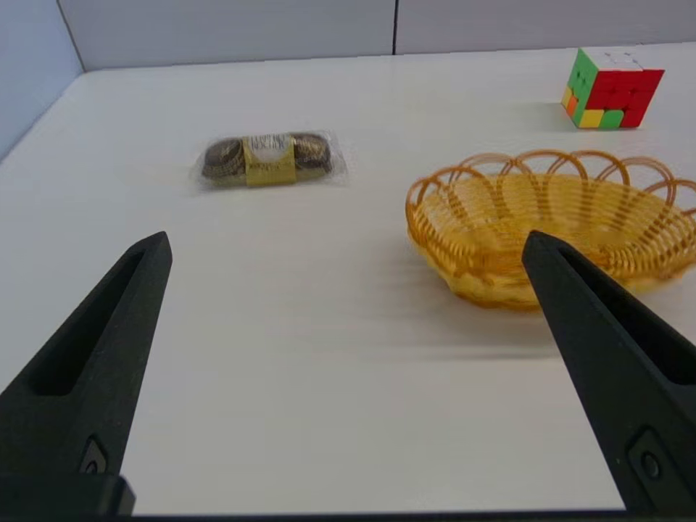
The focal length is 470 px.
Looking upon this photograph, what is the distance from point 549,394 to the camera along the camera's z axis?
255 millimetres

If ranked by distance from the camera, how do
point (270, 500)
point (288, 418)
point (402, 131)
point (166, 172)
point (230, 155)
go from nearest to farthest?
point (270, 500) → point (288, 418) → point (230, 155) → point (166, 172) → point (402, 131)

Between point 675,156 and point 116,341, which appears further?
point 675,156

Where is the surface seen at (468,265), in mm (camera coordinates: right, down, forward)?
(75, 3, 299)

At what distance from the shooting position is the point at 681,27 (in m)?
0.599

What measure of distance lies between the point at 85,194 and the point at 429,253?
306 mm

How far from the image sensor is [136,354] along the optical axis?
0.091 meters

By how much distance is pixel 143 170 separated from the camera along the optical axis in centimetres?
42.1

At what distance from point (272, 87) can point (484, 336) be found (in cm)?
39.9

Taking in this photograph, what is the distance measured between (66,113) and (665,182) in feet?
1.870

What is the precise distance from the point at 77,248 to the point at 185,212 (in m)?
0.085

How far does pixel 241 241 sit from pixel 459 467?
0.214m

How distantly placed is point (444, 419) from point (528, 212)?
0.163 m

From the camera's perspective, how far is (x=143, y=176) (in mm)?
413

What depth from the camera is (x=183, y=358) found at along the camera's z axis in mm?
271

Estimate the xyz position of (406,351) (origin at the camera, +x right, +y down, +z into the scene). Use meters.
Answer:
(0.033, 0.053, 0.276)

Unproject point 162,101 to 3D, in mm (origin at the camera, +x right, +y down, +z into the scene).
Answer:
(-214, -183, 525)

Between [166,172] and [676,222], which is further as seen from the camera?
[166,172]

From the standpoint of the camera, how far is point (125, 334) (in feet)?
0.285

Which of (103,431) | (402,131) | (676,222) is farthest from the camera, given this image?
(402,131)

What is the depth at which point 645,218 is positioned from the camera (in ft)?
1.037

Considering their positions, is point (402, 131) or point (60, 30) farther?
point (60, 30)

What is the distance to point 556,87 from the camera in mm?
528
